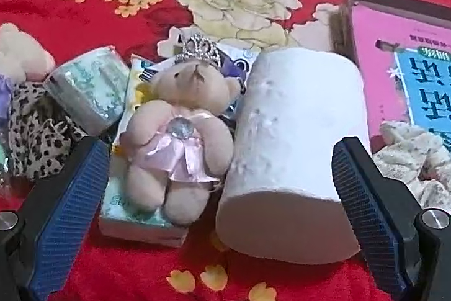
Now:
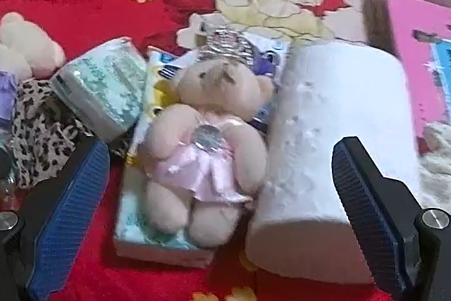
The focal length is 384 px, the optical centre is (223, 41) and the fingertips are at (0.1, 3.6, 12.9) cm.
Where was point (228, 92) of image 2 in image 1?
[199, 89]
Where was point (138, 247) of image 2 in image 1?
[120, 225]
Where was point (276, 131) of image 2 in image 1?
[242, 124]
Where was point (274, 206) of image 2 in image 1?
[237, 184]
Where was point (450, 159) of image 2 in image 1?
[405, 152]
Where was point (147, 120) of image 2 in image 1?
[129, 115]
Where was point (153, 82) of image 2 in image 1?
[135, 85]
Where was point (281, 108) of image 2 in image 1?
[247, 104]
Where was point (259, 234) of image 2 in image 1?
[225, 210]
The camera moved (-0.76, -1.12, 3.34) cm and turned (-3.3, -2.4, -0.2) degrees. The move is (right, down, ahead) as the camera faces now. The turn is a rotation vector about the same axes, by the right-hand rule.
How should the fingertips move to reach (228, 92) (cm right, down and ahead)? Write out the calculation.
Same point in image 1: (199, 89)
Lens distortion: small
Corrected for the turn = (199, 89) rotated by (3.3, 2.4, 0.2) degrees = (215, 67)
Shift in y = 67 - 92 = -25 px
Pixels from centre = 67 - 41 = 26 px
Depth = (focal length * move down - pixels from centre * move ahead) / shift = (384 * (-1.12) - 26 * 3.34) / (-25) = (-430.08 - 86.84) / (-25) = -516.92 / (-25) = 20.7 cm
Right of the camera = (x - centre x) * depth / focal length = (228 - 223) * 20.7 / 384 = 0.3 cm
Down from the camera = (y - centre y) * depth / focal length = (92 - 41) * 20.7 / 384 = 2.7 cm
From the fingertips = (right, down, depth) - fingertips = (0.3, 2.7, 20.7) - (0.1, 3.6, 12.9) = (0.2, -0.9, 7.8) cm
Between the fingers? no
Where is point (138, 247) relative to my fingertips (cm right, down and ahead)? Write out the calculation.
Same point in image 1: (120, 225)
Lens distortion: too large to triangulate
Depth ≈ 17.5 cm
Right of the camera ≈ -4.4 cm
Down from the camera ≈ 10.7 cm
From the fingertips = (right, down, depth) - fingertips = (-4.4, 10.7, 17.5) - (0.1, 3.6, 12.9) = (-4.5, 7.1, 4.6) cm
Between the fingers? no
